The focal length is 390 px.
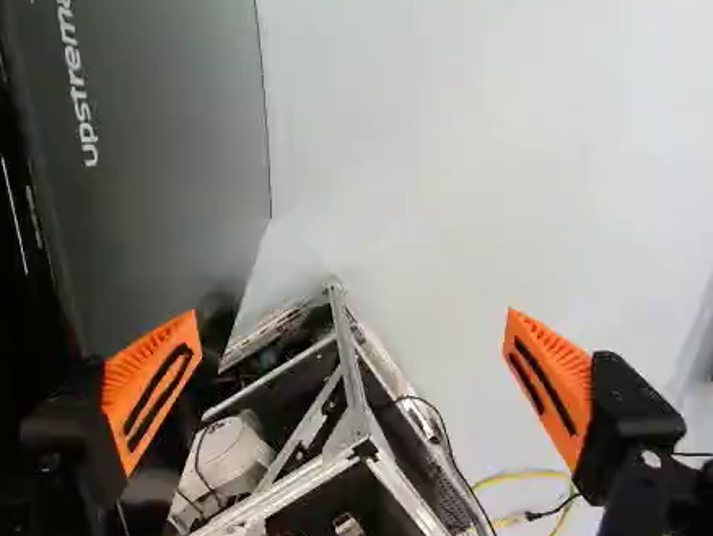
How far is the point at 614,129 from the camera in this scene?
92.9cm

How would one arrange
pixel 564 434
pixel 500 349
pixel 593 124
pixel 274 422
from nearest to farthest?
pixel 564 434 → pixel 274 422 → pixel 593 124 → pixel 500 349

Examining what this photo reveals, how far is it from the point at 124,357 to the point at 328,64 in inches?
31.49

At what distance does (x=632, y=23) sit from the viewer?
0.85 m

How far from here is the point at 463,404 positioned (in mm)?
1155

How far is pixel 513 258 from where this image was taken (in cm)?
101.4

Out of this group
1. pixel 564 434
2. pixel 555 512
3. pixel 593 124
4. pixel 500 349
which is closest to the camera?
pixel 564 434

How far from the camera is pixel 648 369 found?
3.972ft

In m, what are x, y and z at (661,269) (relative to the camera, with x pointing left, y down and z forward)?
(-0.845, 0.003, 1.088)

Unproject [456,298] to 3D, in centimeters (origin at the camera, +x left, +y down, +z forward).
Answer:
(-26.1, 7.8, 103.4)

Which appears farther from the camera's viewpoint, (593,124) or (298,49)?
(593,124)

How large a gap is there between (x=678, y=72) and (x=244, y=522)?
1.26m

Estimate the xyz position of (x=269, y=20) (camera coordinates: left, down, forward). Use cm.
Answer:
(17.9, -50.7, 75.1)

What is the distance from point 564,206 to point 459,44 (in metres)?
0.48

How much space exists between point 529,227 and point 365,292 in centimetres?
44.9

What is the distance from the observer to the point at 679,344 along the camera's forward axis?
1.19 m

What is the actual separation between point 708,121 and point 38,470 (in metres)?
1.36

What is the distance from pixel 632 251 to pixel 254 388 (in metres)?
1.02

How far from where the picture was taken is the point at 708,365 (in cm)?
123.0

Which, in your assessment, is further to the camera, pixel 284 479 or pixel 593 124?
pixel 593 124

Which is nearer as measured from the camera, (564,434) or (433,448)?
(564,434)

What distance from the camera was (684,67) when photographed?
89.7 centimetres

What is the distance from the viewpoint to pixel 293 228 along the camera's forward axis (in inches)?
35.67
